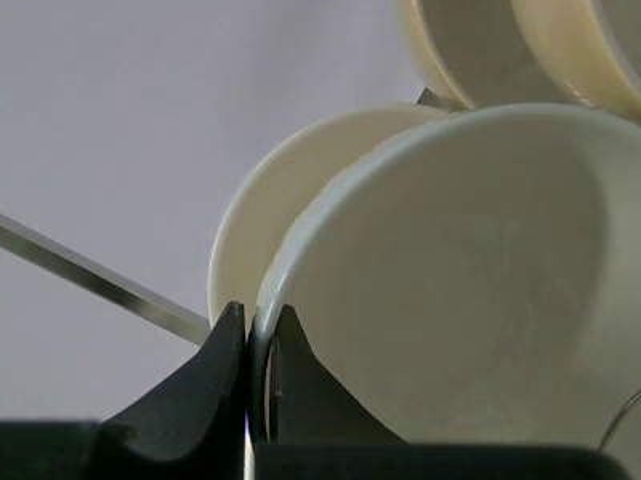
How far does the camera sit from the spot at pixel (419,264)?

16.2 cm.

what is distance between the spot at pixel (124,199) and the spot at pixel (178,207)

3.8 cm.

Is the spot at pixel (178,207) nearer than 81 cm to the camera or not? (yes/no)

Yes.

